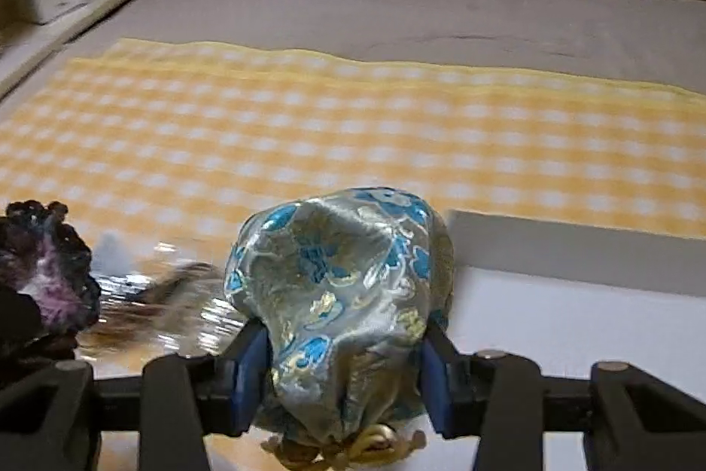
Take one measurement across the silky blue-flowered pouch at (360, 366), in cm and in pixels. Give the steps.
Real size ≈ 6.3 cm
Endpoints: (322, 196), (382, 462)
Apparent size = sqrt((382 - 322)^2 + (462 - 196)^2) = 273 px
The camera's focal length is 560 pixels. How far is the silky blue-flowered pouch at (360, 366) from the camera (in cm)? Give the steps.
Depth = focal length * real size / apparent size = 560 * 6.3 / 273 = 12.9 cm
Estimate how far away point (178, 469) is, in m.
0.060
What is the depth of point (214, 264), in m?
0.420
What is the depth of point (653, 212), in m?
0.393
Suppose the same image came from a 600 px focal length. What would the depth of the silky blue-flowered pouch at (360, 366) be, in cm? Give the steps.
Depth = focal length * real size / apparent size = 600 * 6.3 / 273 = 13.8 cm
